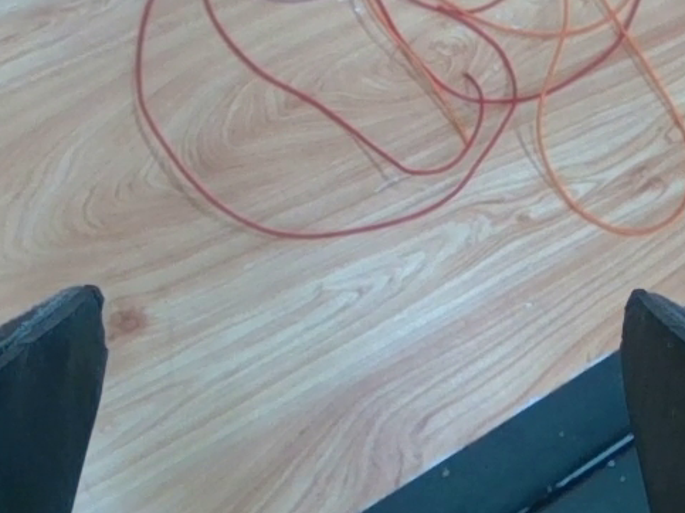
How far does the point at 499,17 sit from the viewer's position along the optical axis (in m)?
0.458

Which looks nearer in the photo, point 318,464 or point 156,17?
point 318,464

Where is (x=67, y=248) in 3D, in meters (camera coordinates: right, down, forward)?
(-0.116, -0.004, 0.391)

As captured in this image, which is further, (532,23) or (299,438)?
(532,23)

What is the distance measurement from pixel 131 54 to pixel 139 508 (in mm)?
197

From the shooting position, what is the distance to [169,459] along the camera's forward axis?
1.243 feet

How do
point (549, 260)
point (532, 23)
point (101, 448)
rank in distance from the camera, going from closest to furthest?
1. point (101, 448)
2. point (549, 260)
3. point (532, 23)

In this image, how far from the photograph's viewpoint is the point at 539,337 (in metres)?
0.421

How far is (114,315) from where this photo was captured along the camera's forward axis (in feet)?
1.274

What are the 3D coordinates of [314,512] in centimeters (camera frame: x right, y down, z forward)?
(-1.1, 10.4, 38.4)

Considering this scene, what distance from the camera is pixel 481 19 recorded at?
45.5cm

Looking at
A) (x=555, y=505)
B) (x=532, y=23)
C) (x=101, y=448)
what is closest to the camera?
(x=101, y=448)

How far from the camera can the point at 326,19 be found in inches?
17.30

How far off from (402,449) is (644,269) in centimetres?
14.8

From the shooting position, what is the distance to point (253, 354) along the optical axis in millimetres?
395

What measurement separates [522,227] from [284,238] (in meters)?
0.113

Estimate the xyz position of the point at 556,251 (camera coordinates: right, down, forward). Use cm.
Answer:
(10.1, -0.3, 43.2)

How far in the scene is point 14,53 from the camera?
407mm

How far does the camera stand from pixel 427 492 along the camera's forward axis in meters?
0.396

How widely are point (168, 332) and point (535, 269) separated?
16.9 cm

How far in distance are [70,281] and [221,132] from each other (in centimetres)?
9.3

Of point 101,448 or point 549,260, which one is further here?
point 549,260

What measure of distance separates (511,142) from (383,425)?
0.490 ft
